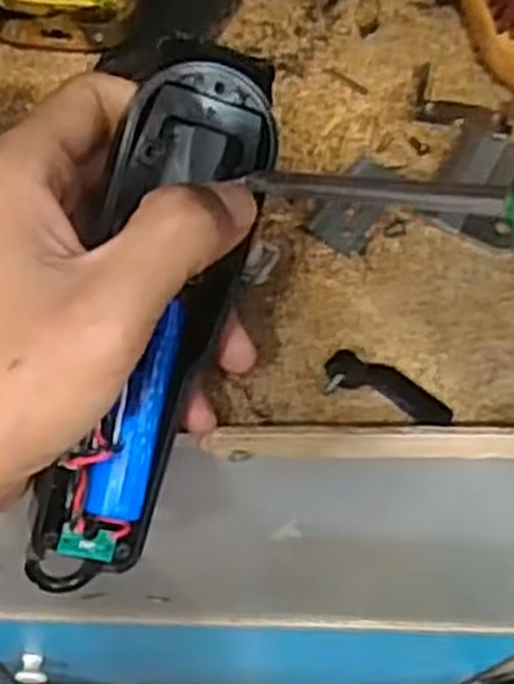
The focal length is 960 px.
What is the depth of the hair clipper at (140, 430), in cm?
28.5
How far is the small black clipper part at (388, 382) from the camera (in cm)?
30.9
